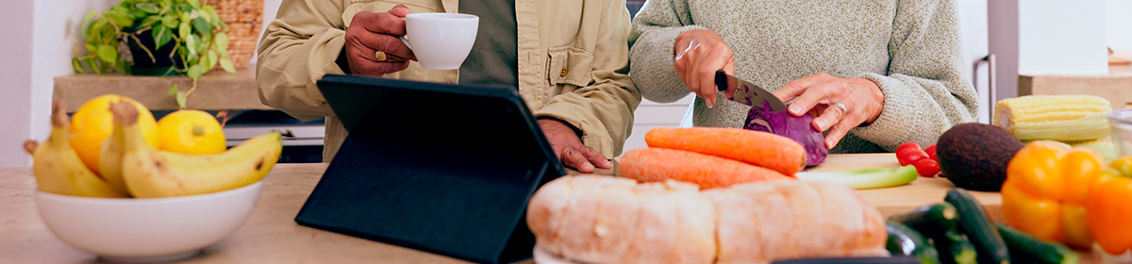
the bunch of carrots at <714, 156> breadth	0.2ft
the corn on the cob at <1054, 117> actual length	0.5ft
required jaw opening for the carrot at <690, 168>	0.1ft
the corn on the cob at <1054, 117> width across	0.2ft
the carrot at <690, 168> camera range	4.2ft
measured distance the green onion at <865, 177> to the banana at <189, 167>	2.6ft
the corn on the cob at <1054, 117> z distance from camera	4.8ft
